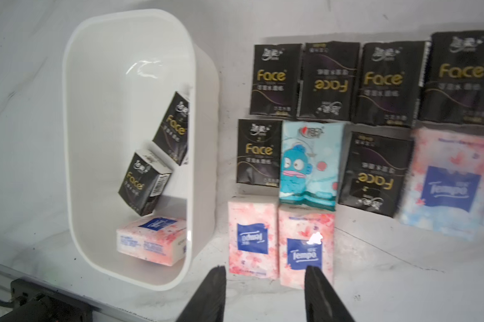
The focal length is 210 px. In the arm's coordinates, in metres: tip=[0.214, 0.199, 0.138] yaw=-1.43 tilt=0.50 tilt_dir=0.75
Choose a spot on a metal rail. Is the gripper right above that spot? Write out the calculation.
Metal rail: pixel (117, 319)
Going straight down, the gripper lands at: (300, 211)
Offset right in the picture ≈ -0.280 m
Offset up in the picture ≈ -0.193 m
Picture right, in the arm's axes = (cos(yaw), sin(yaw)) = (cos(-1.43), sin(-1.43)) = (0.140, -0.990)
Picture up, in the arm's axes = (-sin(yaw), cos(yaw)) = (0.990, 0.140)
Move = offset right × picture right + offset up × picture up = -0.280 × (0.140, -0.990) + (-0.193) × (0.990, 0.140) = (-0.230, 0.250) m
New position = tip + move = (0.214, 0.199) + (-0.230, 0.250) = (-0.016, 0.449) m
Distance to move = √((-0.230)² + 0.250²) = 0.340 m
Lined up (within 0.02 m)? 0.340 ≥ 0.02, so no
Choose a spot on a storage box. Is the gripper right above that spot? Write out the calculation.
Storage box: pixel (67, 134)
Going straight down, the gripper lands at: (300, 211)
Offset right in the picture ≈ -0.238 m
Offset up in the picture ≈ 0.066 m
Picture right, in the arm's axes = (cos(yaw), sin(yaw)) = (cos(-1.43), sin(-1.43)) = (0.140, -0.990)
Picture up, in the arm's axes = (-sin(yaw), cos(yaw)) = (0.990, 0.140)
Move = offset right × picture right + offset up × picture up = -0.238 × (0.140, -0.990) + 0.066 × (0.990, 0.140) = (0.032, 0.245) m
New position = tip + move = (0.214, 0.199) + (0.032, 0.245) = (0.246, 0.444) m
Distance to move = √(0.032² + 0.245²) = 0.247 m
Lined up (within 0.02 m)? 0.247 ≥ 0.02, so no
